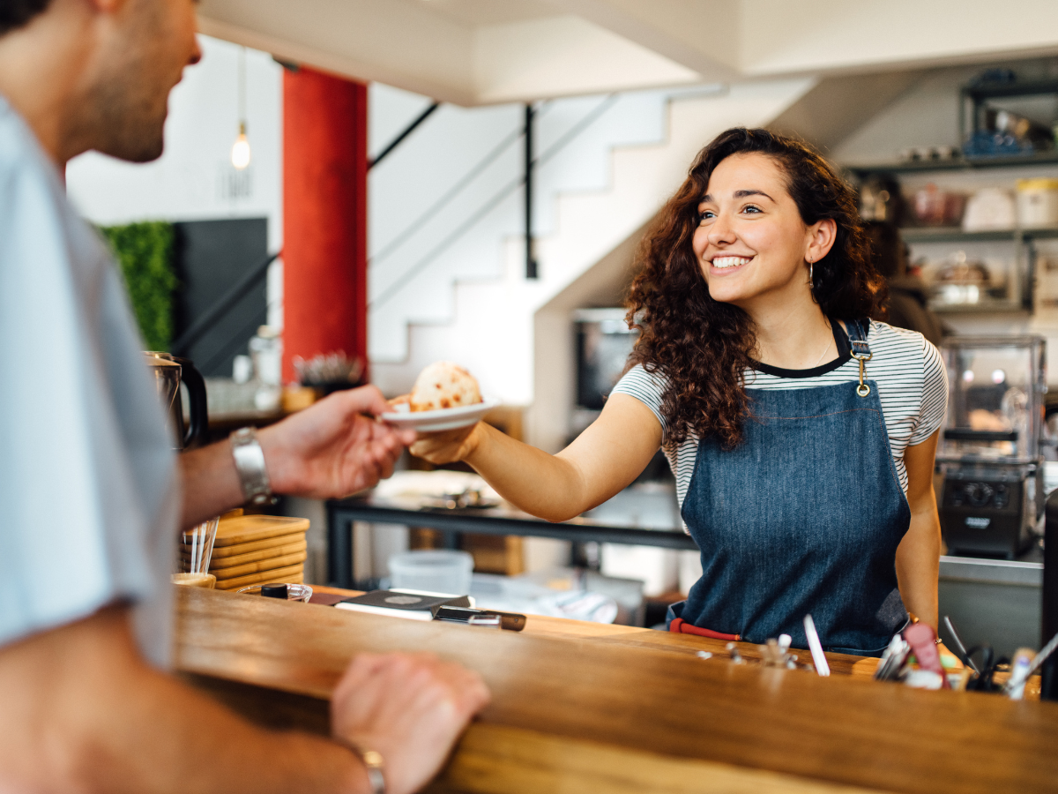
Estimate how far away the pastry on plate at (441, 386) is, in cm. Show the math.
Opposite edges: (409, 401), (480, 392)
Real span ≈ 9.1 cm
Apparent span = √((480 - 409)² + (401 - 392)²) = 72 px
Focal length ≈ 1000 px
Depth = focal length · real span / apparent span = 1000 · 9.1 / 72 = 126.4 cm
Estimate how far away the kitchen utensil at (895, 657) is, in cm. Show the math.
Opposite edges: (899, 634), (877, 679)
Real span ≈ 5.5 cm
Apparent span = √((899 - 877)² + (679 - 634)²) = 50 px
Depth = focal length · real span / apparent span = 1000 · 5.5 / 50 = 110.0 cm
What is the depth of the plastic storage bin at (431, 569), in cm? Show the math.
Opposite edges: (388, 565), (472, 573)
Real span ≈ 28.8 cm
Apparent span = √((472 - 388)² + (573 - 565)²) = 84 px
Depth = focal length · real span / apparent span = 1000 · 28.8 / 84 = 342.9 cm
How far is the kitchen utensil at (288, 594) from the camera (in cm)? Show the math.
Opposite edges: (239, 589), (311, 597)
Real span ≈ 12.4 cm
Apparent span = √((311 - 239)² + (597 - 589)²) = 72 px
Depth = focal length · real span / apparent span = 1000 · 12.4 / 72 = 172.2 cm
